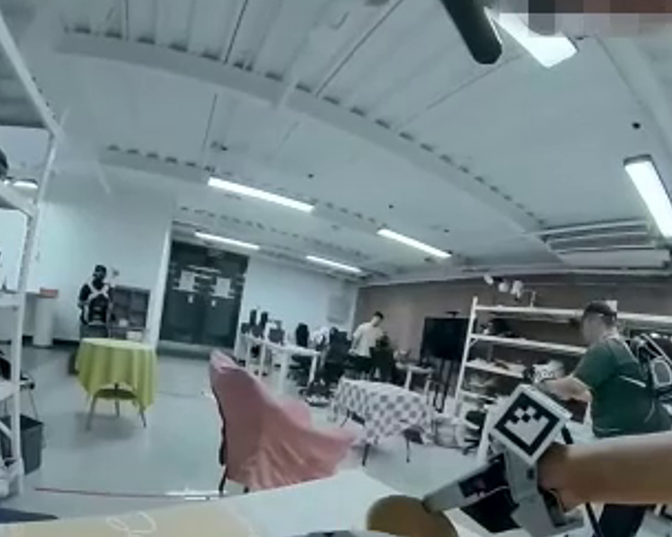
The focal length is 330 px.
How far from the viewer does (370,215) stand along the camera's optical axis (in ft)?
16.545

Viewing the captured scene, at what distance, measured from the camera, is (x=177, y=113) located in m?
3.095

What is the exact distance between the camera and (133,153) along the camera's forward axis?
152.28 inches

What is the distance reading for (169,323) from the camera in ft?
15.885

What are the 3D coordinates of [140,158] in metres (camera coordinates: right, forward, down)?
(-2.362, 3.896, -1.481)

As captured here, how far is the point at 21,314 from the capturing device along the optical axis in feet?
4.020

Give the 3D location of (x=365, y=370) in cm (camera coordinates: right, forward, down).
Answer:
(45.8, 480.5, 149.6)

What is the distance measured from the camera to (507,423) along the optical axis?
308 millimetres

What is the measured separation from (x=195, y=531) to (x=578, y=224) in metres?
4.597

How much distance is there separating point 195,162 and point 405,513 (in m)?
4.508

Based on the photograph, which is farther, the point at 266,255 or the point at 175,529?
the point at 266,255

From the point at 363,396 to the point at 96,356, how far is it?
2206 millimetres

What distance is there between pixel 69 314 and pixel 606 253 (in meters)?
7.123

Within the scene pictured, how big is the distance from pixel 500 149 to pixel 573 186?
34.59 inches

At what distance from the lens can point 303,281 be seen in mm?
5247

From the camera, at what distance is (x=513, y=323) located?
456.8 cm

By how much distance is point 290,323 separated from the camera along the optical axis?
509.6 centimetres

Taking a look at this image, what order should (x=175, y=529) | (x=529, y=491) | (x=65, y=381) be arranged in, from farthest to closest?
(x=65, y=381) > (x=175, y=529) > (x=529, y=491)

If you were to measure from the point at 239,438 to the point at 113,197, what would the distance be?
15.459 feet

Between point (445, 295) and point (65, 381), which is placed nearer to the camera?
point (65, 381)

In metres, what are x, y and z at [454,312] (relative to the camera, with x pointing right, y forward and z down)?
(1.866, 5.128, 0.639)

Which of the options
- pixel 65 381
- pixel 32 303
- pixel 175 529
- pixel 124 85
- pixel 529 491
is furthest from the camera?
pixel 32 303

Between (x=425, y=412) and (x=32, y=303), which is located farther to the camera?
(x=32, y=303)
